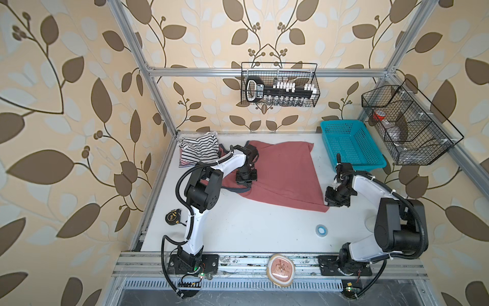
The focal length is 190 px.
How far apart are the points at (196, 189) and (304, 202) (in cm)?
56.4
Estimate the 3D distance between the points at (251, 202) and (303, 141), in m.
0.518
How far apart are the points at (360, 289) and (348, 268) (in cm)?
11.3
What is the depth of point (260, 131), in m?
1.264
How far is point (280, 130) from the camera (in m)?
1.261
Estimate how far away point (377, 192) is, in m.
0.536
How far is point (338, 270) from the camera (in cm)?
73.8
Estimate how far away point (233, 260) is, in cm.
76.8
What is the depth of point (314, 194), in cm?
95.6
